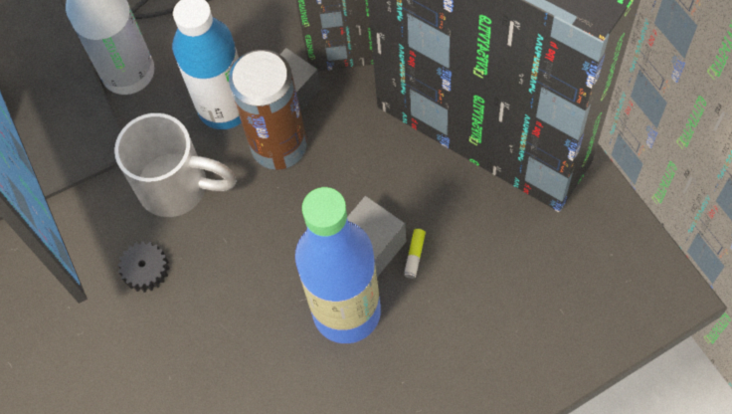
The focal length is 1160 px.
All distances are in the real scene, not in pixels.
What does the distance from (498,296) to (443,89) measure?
188 millimetres

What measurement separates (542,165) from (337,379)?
25.2cm

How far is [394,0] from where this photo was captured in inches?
35.35

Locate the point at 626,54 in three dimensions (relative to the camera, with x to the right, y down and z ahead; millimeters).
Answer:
(361, -212, 1611)

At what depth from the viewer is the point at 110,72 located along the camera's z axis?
107.2 centimetres

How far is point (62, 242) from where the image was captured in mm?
958

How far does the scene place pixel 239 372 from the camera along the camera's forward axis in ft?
3.27

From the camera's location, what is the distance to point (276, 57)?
0.96 meters

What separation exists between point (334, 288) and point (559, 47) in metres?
0.24

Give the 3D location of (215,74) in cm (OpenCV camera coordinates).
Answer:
(-13.0, -11.5, 99.9)

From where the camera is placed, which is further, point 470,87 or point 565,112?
point 470,87

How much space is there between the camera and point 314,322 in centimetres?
100.7

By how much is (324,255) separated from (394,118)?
27.4cm

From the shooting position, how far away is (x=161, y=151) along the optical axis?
1073 millimetres

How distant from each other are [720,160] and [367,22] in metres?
0.68

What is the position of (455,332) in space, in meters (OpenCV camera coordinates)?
(0.077, 0.109, 1.001)

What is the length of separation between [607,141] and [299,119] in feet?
3.04

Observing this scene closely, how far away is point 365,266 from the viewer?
875mm

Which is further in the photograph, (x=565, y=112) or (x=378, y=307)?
(x=378, y=307)

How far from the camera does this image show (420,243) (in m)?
1.02
